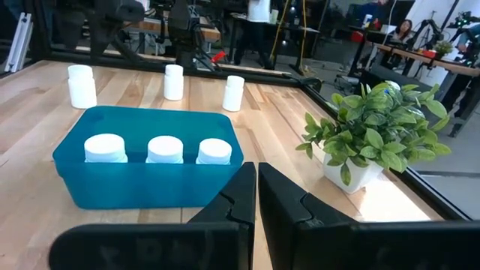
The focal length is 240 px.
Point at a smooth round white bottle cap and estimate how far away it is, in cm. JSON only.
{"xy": [166, 145], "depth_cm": 25.4}
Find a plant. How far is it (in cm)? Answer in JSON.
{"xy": [379, 132], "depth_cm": 29.2}
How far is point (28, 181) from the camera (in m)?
0.275
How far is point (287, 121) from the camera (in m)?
0.545
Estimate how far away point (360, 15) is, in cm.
367.4
